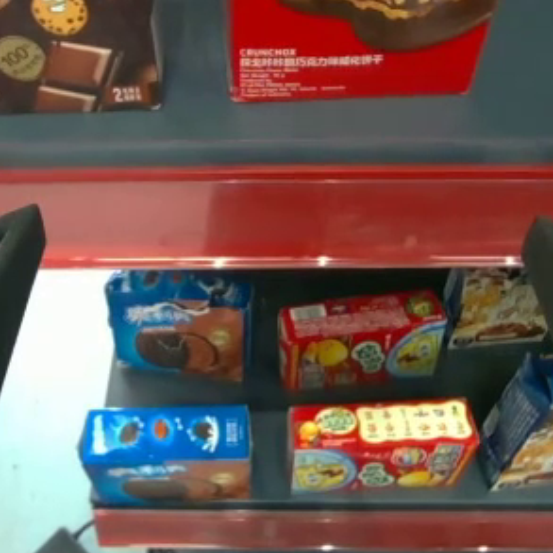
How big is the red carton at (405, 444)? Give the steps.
Physical span: about 14.6 cm
Edge pixels: (290, 450), (477, 441)
Span in pixels = sqrt((477 - 290)^2 + (450 - 441)^2) = 187 px
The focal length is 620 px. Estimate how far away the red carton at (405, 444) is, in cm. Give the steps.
Distance = focal length * physical span / span in pixels = 620 * 14.6 / 187 = 48.4 cm
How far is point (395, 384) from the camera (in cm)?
60.1
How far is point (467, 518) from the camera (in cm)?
51.6
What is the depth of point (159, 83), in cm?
23.8
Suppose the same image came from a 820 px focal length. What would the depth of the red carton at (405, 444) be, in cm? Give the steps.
Distance = focal length * physical span / span in pixels = 820 * 14.6 / 187 = 64.0 cm
